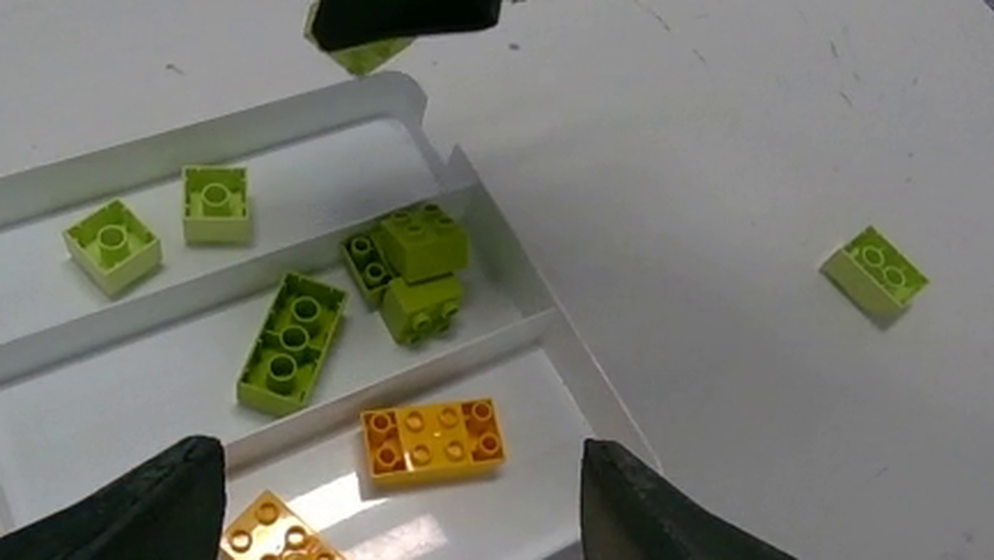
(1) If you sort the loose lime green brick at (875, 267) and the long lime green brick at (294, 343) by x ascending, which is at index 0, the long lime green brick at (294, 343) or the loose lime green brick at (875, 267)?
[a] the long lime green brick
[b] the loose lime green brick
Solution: a
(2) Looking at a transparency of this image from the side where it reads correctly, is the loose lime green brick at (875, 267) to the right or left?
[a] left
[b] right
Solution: b
